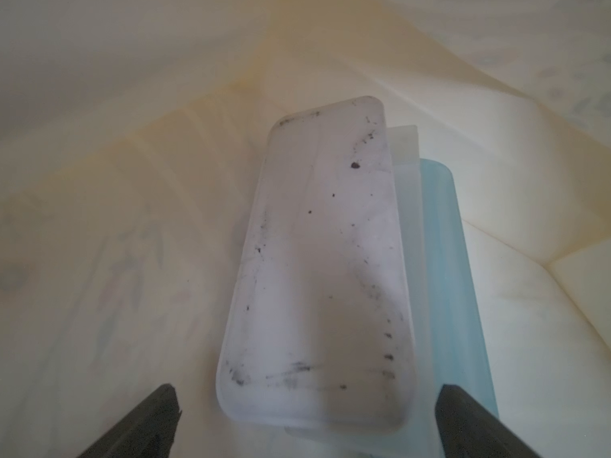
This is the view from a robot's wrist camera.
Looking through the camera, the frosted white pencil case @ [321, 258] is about 13 centimetres away.
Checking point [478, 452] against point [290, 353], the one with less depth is point [478, 452].
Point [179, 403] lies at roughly 14 centimetres from the camera.
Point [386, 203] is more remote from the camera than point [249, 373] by 3 centimetres.
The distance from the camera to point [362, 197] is 14 centimetres.
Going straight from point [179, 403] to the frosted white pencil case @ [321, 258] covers 10 centimetres.
